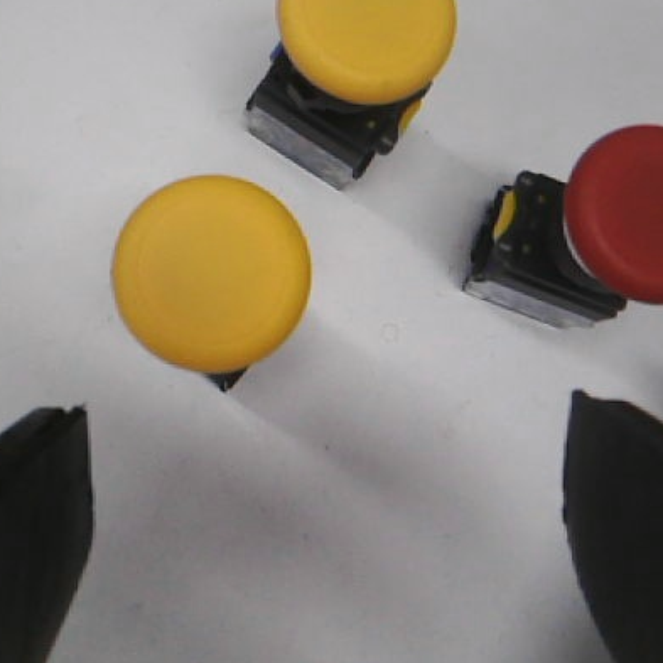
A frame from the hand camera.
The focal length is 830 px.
[request] If a laser pointer held at the yellow button @ column 211, row 265 put its dot on the red button @ column 653, row 218, in which direction across the image was it shining, left or right?
[reply] right
[request] If this photo were flipped left to right, would the red button @ column 653, row 218 appear to the right or left of the yellow button @ column 211, row 265?
[reply] left
